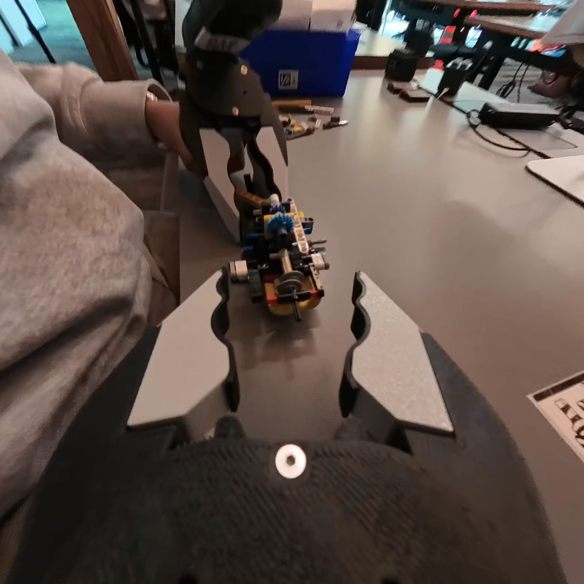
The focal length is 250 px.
(1) Which sits in front relative to the camera, point x=527, y=545 or point x=7, y=74?
Solution: point x=527, y=545
(2) Which is nearer to us in this shot, point x=415, y=220 or point x=491, y=341?
Solution: point x=491, y=341
(3) Estimate depth: point x=16, y=91. Report lengths in inches.
Solution: 6.3
